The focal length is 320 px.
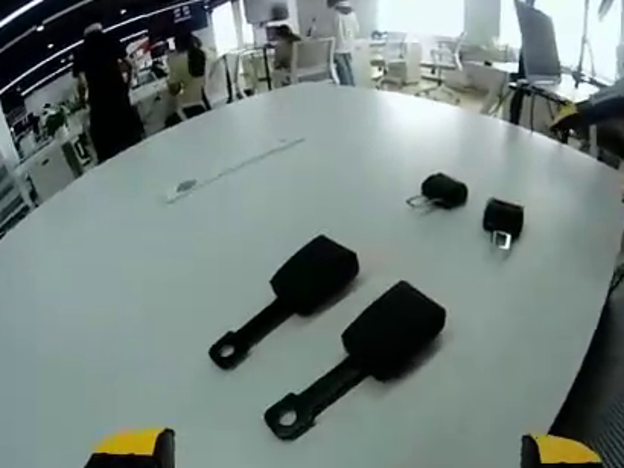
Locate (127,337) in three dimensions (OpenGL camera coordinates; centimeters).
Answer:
(-19.2, -9.7, -28.0)

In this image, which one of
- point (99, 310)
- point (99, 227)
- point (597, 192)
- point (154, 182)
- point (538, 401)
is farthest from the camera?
point (154, 182)

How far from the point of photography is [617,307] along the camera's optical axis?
203mm

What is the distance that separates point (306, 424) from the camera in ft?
0.64

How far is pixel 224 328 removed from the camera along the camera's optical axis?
0.899 feet

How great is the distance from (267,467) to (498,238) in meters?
0.31

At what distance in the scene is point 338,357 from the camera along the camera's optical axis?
236mm

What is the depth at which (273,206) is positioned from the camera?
1.365 feet

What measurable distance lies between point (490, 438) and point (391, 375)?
8.9cm

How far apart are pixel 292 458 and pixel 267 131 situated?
597 mm

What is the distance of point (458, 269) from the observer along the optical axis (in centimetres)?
28.9

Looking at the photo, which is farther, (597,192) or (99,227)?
(99,227)

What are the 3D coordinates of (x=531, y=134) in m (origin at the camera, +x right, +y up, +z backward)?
(0.447, 0.226, -0.542)

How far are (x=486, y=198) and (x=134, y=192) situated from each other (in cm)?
58.1

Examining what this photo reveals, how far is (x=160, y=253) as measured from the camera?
0.38 meters

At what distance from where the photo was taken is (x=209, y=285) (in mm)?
320

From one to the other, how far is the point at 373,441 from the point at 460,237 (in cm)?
23.1

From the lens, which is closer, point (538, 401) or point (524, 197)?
point (538, 401)

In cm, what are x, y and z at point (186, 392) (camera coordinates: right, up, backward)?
(-10.6, -12.4, -22.7)

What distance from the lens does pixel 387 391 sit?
20.8 centimetres

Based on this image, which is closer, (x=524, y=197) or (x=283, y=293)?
(x=283, y=293)

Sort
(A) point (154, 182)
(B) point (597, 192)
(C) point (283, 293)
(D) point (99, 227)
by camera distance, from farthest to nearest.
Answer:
(A) point (154, 182) > (D) point (99, 227) > (B) point (597, 192) > (C) point (283, 293)
